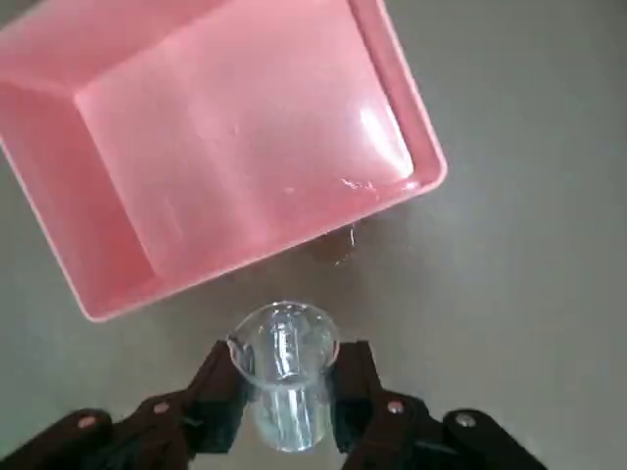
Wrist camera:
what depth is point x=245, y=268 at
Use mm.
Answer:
406 mm from the camera.
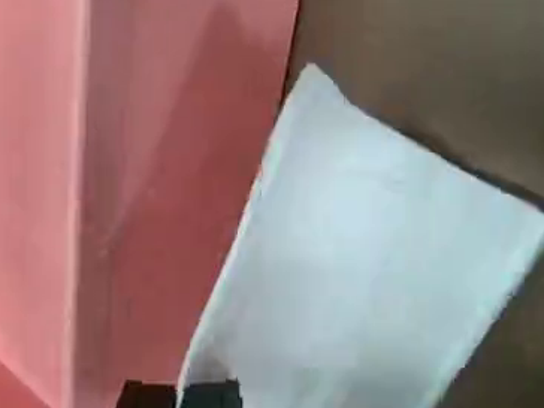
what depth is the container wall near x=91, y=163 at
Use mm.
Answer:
142 mm from the camera.
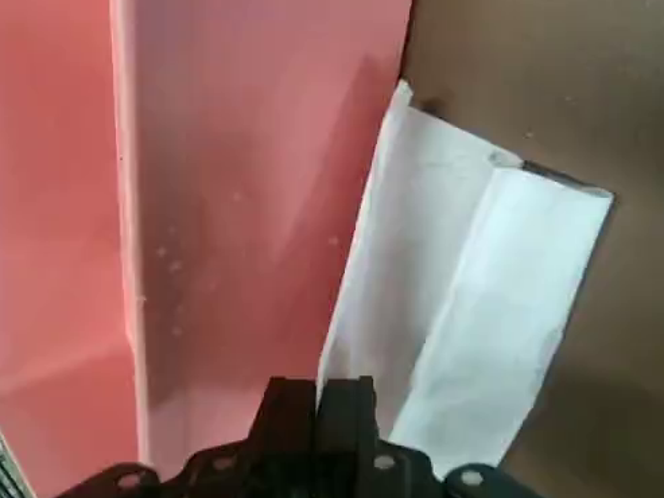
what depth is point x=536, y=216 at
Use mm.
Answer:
152 mm from the camera.
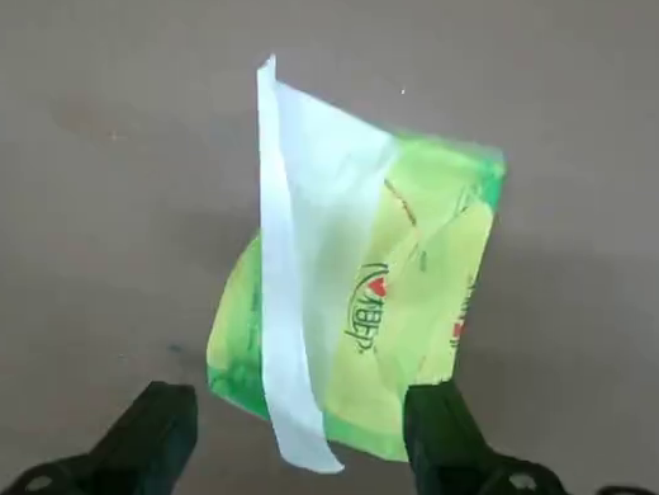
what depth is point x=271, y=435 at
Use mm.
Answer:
261 mm from the camera.
